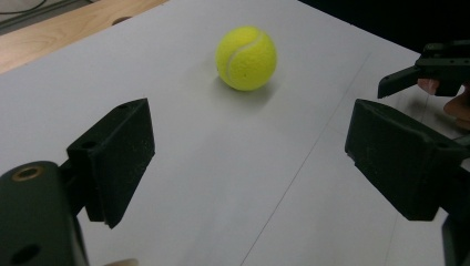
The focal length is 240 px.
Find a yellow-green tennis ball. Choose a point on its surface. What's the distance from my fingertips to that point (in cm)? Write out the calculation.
Where the fingertips would meet: at (245, 122), depth ≈ 10.8 cm
Yellow-green tennis ball: at (245, 53), depth ≈ 23.3 cm
Ahead = object depth - fingertip depth = 23.3 - 10.8 = 12.5 cm
Right of the fingertips ≈ 0.5 cm
Down from the fingertips ≈ -7.2 cm
Total distance = √(ahead² + right² + down²) = √(12.5² + 0.5² + (-7.2)²) = 14.4 cm
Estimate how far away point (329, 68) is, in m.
0.334
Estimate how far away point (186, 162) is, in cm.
21.6
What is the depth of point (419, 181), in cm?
6.8
